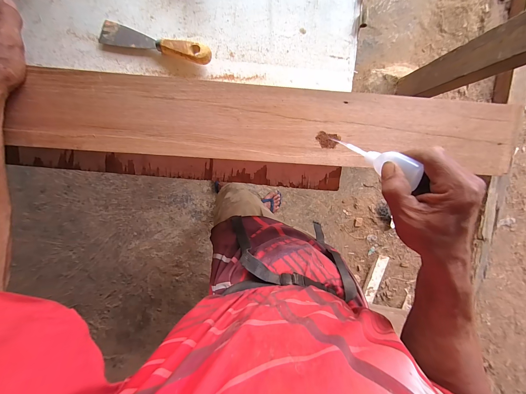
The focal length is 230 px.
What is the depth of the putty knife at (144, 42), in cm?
34.1
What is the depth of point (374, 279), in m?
1.35
